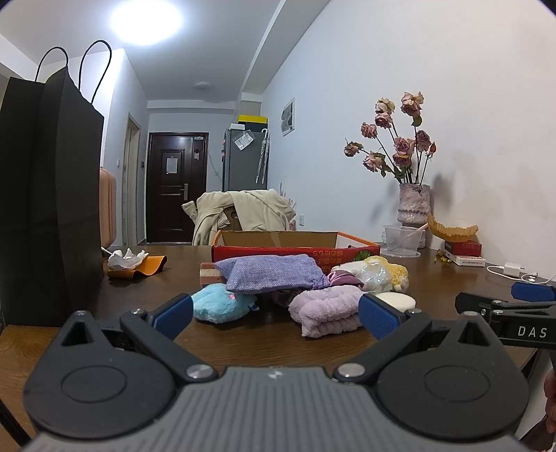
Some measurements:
Work out how far the rolled lilac towel located at (327,311) is from the camera's viewpoint.
0.275 meters
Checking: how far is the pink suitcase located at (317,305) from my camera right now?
I can't tell, because I don't see any pink suitcase.
What's the z-distance of point (432,204) from the camera?
0.878 meters
Locate the light-blue plush with one point.
(221,306)
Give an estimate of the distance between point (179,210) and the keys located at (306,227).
I can't tell, because I don't see any keys.
How far would I have to move to get from point (367,282) to the purple cloth pouch located at (271,273) in a straight line?
0.150 meters
The brown table located at (243,341) — depth?
0.272 meters
